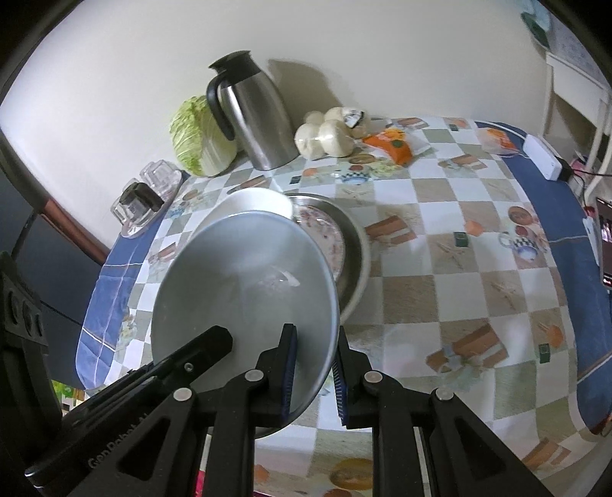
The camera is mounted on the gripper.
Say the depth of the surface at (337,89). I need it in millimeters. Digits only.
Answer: 425
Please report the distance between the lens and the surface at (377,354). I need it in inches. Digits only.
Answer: 9.4
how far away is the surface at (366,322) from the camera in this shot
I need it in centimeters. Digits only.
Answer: 26.2
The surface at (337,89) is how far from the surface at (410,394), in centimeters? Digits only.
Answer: 58.4
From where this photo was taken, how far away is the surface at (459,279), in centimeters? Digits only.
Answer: 25.0
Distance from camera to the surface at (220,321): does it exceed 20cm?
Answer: nope
